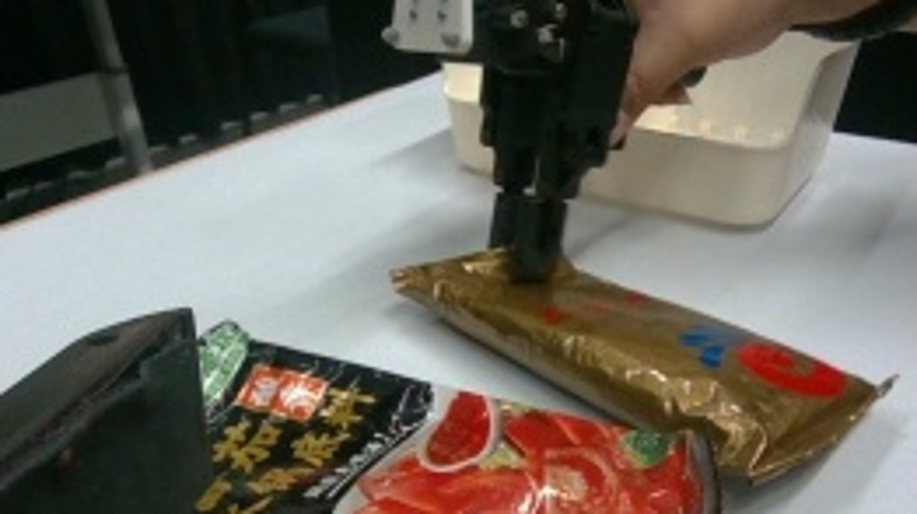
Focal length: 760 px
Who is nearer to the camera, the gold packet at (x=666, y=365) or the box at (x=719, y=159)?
the gold packet
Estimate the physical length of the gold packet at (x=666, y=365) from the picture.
199 mm
